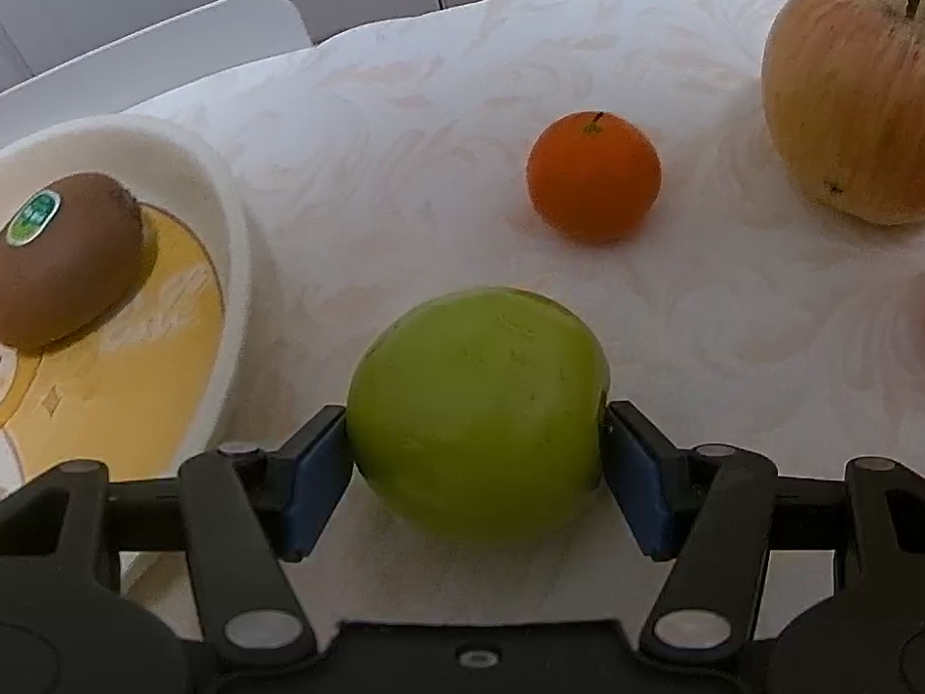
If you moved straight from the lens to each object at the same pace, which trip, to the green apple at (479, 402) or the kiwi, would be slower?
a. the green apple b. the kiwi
b. the kiwi

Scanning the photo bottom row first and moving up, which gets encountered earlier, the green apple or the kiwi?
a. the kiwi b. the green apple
b. the green apple

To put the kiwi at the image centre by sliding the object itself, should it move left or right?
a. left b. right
b. right

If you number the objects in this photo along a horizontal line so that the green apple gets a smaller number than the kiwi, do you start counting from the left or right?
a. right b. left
a. right

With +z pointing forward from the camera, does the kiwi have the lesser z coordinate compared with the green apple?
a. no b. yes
a. no

